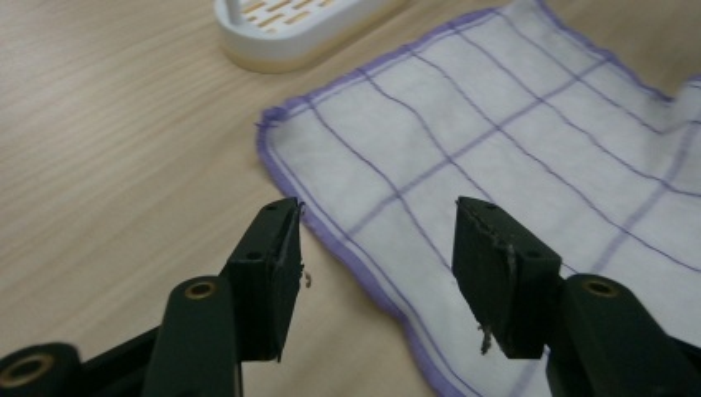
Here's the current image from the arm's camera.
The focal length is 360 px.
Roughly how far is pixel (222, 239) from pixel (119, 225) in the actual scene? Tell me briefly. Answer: I'd say 0.048 m.
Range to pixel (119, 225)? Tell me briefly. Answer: Somewhere near 0.165 m.
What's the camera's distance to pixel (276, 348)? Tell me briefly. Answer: Close to 0.074 m.
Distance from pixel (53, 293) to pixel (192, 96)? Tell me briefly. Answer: The distance is about 0.121 m.
